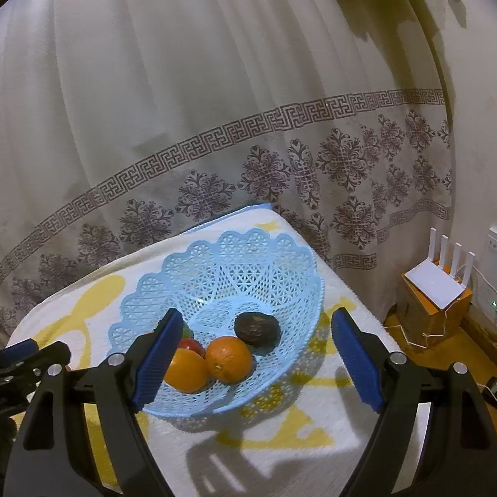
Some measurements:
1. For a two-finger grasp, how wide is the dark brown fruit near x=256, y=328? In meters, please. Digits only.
0.039
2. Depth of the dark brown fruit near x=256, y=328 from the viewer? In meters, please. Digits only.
0.187
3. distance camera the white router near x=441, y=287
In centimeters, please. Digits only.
63.2
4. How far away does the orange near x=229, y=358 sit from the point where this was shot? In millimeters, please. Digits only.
164
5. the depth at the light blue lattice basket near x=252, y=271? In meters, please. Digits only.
0.271
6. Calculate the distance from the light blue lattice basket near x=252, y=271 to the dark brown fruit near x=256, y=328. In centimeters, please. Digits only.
9.3
